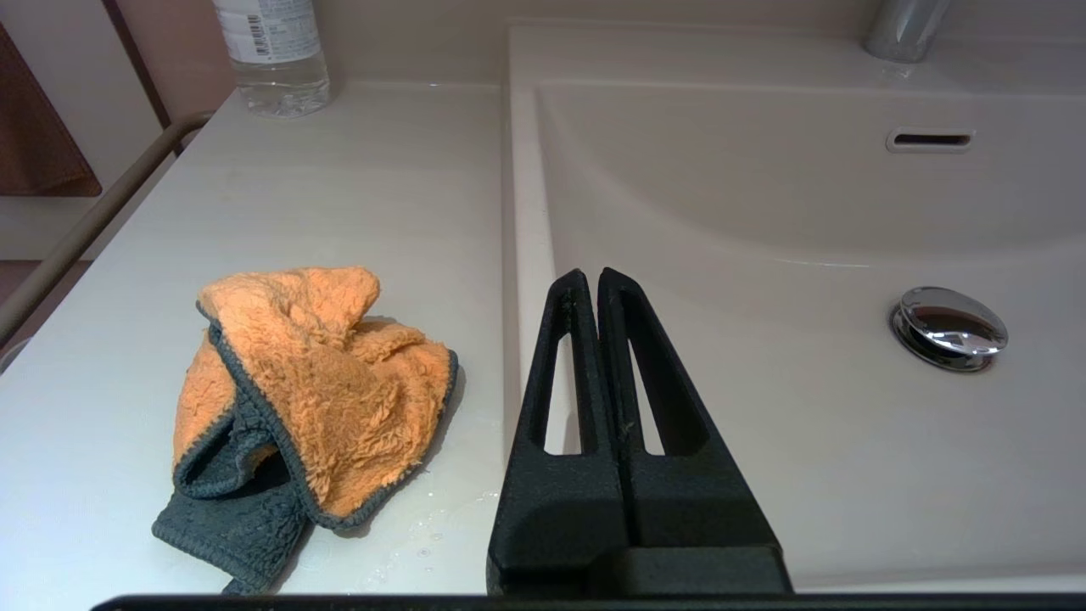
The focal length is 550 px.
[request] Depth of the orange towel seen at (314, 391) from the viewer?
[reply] 17.6 cm
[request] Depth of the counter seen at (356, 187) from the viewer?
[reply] 36.7 cm
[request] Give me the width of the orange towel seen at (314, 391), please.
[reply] 8.6 cm
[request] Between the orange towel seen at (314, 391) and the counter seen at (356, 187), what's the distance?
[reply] 22.6 cm
